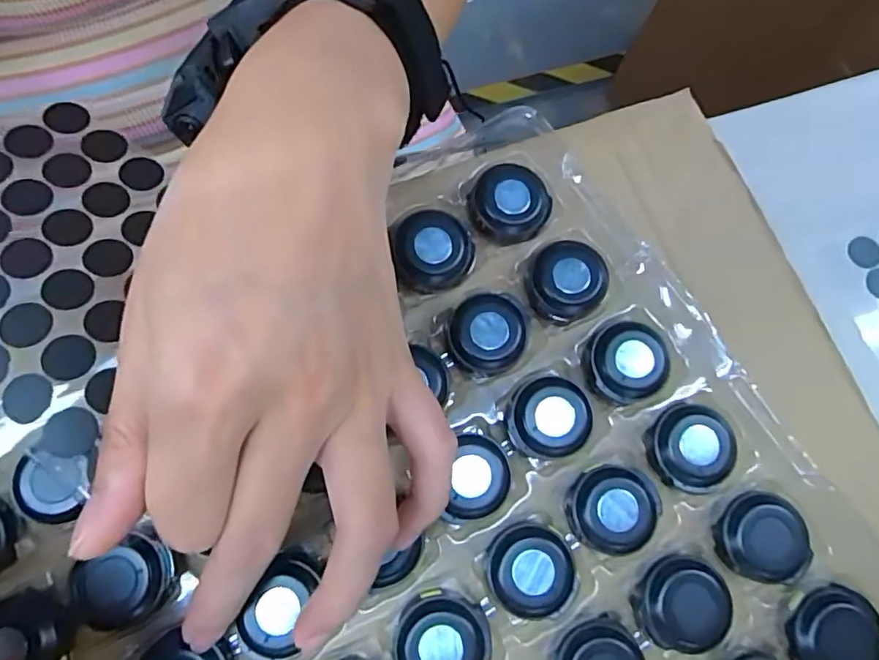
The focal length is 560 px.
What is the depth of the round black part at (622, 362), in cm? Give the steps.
Endpoints: (584, 363), (669, 363)
Actual size ~ 3.1 cm
Size in pixels = 669 - 584 = 85 px
Depth = focal length * actual size / size in pixels = 560 * 3.1 / 85 = 20.4 cm
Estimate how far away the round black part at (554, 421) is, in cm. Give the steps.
Endpoints: (505, 418), (592, 417)
Actual size ~ 3.1 cm
Size in pixels = sqrt((592 - 505)**2 + (418 - 417)**2) = 87 px
Depth = focal length * actual size / size in pixels = 560 * 3.1 / 87 = 20.0 cm
